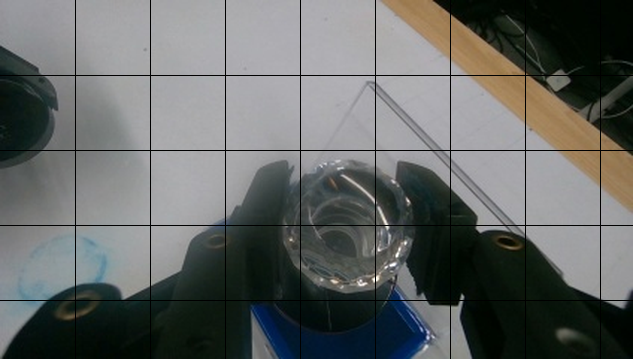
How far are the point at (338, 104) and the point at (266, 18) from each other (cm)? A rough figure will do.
14 cm
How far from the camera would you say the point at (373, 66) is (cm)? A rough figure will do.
34 cm
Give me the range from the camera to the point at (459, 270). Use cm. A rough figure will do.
8 cm
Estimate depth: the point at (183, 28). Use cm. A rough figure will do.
33 cm
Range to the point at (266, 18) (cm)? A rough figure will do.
35 cm
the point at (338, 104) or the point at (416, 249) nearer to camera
the point at (416, 249)
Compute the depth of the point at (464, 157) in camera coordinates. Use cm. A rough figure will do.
29 cm
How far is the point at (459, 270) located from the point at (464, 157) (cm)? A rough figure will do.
24 cm
